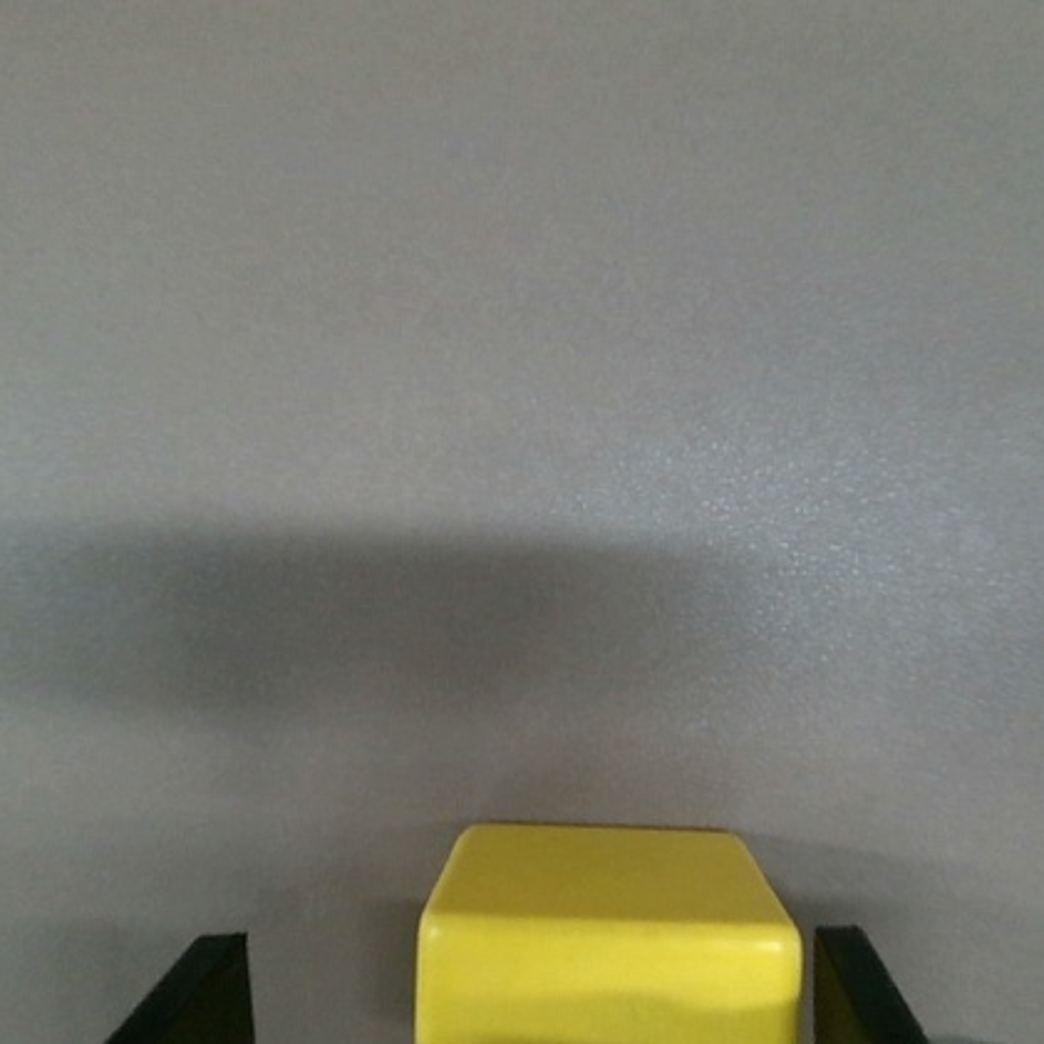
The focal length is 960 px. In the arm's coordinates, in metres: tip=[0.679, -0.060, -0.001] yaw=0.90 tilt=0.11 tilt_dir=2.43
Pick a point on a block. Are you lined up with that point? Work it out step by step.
Block: at (608, 993)
Going straight down, the gripper lands at: (533, 948)
Offset right in the picture ≈ 0.012 m
Offset up in the picture ≈ 0.009 m (measured parallel to the ground, though from here the point appears below the landing spot)
Picture right, in the arm's axes = (cos(yaw), sin(yaw)) = (cos(0.90), sin(0.90)) = (0.622, 0.783)
Picture up, in the arm's axes = (-sin(yaw), cos(yaw)) = (-0.783, 0.622)
Move = offset right · picture right + offset up · picture up = 0.012 · (0.622, 0.783) + 0.009 · (-0.783, 0.622) = (0.000, 0.015) m
New position = tip + move = (0.679, -0.060) + (0.000, 0.015) = (0.679, -0.045) m
Length of the move = √(0.000² + 0.015²) = 0.015 m
Lined up (within 0.02 m)? 0.015 < 0.02, so yes
